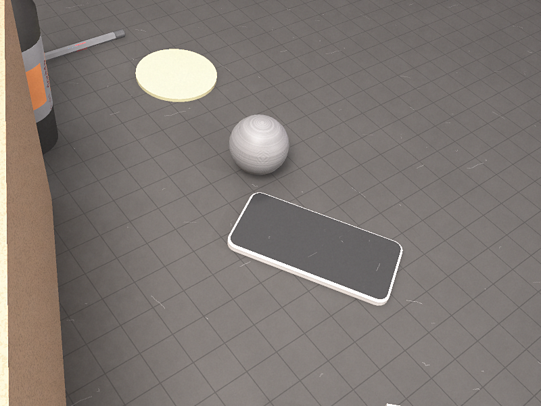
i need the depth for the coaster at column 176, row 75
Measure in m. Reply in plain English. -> Depth: 0.687 meters.
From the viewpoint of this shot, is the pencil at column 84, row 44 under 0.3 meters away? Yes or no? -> No
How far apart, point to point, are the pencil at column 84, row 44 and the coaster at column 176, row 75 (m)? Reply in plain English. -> Roughly 0.110 meters.
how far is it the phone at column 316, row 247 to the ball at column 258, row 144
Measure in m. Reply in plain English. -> Looks like 0.107 meters.
